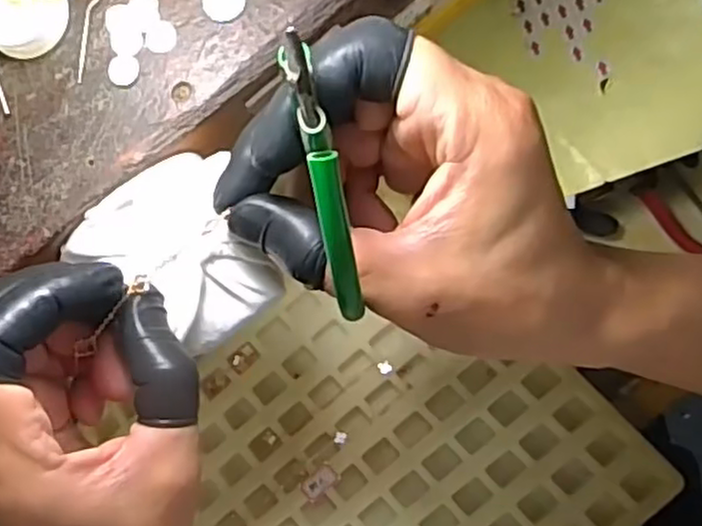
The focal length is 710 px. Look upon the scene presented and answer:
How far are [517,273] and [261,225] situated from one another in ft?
0.270

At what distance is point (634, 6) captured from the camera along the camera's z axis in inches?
18.11

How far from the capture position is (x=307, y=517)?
412mm

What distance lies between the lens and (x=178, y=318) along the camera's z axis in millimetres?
252

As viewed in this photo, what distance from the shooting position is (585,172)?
0.458 metres

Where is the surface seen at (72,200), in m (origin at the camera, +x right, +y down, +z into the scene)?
(-0.101, -0.023, 0.248)

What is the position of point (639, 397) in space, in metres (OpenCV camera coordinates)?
(0.171, 0.083, 0.445)

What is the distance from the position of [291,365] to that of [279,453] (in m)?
0.055

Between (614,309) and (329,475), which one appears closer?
(614,309)

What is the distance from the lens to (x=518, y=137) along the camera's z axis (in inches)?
8.54

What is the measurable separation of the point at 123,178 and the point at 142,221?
1.7cm

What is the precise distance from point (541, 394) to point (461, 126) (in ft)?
0.828

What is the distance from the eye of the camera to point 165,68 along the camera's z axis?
0.847 feet

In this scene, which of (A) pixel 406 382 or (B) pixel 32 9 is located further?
(A) pixel 406 382

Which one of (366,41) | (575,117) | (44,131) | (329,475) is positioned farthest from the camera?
(575,117)

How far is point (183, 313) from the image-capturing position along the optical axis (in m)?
0.252

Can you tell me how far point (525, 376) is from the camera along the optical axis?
0.427 meters

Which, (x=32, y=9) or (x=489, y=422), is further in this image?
(x=489, y=422)

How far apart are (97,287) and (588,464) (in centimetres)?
30.9

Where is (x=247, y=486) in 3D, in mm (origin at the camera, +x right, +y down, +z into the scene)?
(-64, 138, 418)

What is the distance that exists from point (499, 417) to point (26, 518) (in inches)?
11.58

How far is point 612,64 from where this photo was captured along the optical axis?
46.1 centimetres

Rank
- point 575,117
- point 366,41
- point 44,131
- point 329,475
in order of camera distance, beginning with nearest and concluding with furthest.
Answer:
point 366,41 → point 44,131 → point 329,475 → point 575,117
